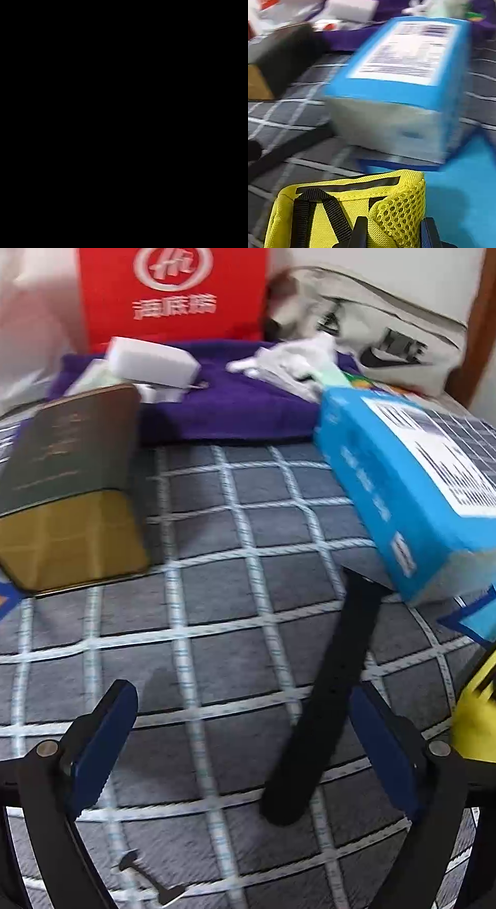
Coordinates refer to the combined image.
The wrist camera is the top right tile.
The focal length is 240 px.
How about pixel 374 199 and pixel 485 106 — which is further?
pixel 485 106

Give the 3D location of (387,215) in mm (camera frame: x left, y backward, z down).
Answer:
(-7, -101, 41)

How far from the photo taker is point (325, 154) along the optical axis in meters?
0.20

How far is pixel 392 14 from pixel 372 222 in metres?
0.42

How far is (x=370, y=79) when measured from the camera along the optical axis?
0.17 metres

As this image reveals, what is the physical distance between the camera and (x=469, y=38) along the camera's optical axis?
0.757ft

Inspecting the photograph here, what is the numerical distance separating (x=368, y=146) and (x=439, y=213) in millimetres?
82

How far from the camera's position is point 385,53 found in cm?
19.3

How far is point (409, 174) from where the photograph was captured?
0.13 m

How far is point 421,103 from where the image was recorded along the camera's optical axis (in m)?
0.14

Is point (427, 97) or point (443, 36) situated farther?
point (443, 36)

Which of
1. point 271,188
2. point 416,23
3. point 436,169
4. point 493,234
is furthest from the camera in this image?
point 416,23

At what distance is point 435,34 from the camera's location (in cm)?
20.4

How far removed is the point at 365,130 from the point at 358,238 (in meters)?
0.10

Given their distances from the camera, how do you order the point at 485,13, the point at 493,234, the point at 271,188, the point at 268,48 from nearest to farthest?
the point at 493,234, the point at 271,188, the point at 268,48, the point at 485,13

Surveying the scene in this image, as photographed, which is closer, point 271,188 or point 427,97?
point 427,97

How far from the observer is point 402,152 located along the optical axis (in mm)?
179

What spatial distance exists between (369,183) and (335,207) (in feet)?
0.08

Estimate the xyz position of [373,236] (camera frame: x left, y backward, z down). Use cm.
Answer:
(0.0, -9.8, 5.1)

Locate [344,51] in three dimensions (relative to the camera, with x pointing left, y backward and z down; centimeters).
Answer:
(4.3, -34.8, -11.1)

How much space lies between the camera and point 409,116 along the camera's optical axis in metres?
0.15

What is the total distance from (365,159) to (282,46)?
0.20m

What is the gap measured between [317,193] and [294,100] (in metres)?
0.17
